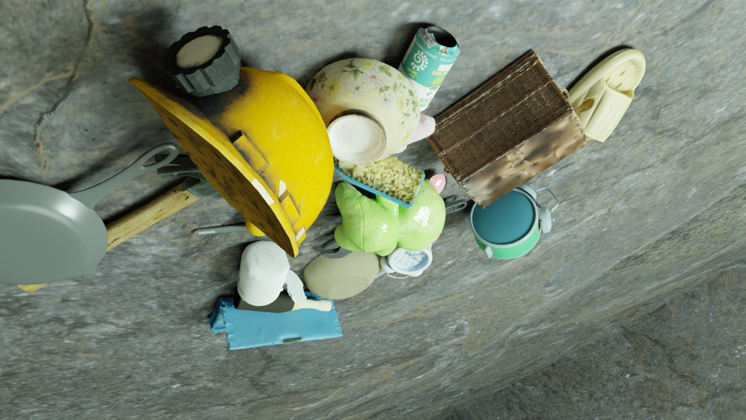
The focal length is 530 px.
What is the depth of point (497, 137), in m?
0.701
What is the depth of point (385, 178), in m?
0.719
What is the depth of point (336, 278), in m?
0.994
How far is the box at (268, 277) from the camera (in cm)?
90.9
